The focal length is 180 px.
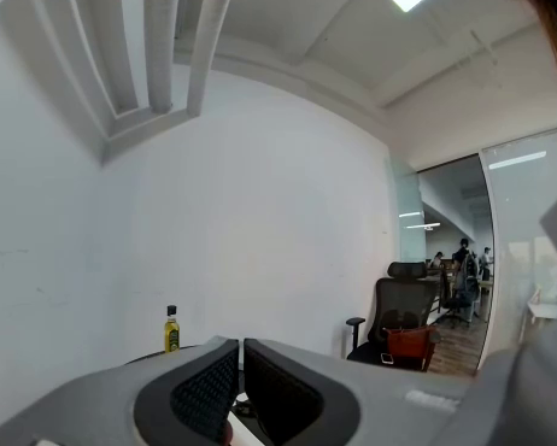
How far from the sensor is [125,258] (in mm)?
737

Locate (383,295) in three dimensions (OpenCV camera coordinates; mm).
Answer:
(998, 635, 1532)

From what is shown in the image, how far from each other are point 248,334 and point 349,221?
1196 mm

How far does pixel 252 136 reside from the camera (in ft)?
4.071

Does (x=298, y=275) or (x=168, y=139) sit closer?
(x=168, y=139)

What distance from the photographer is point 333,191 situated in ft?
5.009

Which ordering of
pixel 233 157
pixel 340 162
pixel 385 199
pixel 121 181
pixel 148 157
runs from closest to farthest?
1. pixel 121 181
2. pixel 148 157
3. pixel 233 157
4. pixel 340 162
5. pixel 385 199

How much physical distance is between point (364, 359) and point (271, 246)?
3.403 ft

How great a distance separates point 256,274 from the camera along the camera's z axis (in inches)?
42.32

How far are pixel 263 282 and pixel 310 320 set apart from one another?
0.485 m

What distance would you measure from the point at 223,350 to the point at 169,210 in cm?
100.7

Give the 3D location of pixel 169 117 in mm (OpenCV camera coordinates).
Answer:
(-661, -707, 980)

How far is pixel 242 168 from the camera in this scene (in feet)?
3.803

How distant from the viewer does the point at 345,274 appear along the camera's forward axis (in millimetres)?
1449

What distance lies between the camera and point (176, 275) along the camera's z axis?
0.853 metres

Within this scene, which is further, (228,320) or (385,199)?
(385,199)

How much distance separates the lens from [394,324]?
1.315m

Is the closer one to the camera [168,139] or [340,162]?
[168,139]

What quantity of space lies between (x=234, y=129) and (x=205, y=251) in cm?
84.5

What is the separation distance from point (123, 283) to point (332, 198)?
1.558m

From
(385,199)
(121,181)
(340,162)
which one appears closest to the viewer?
(121,181)

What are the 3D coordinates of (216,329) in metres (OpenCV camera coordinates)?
(-0.345, 0.616, 0.894)

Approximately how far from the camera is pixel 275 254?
1.161 metres
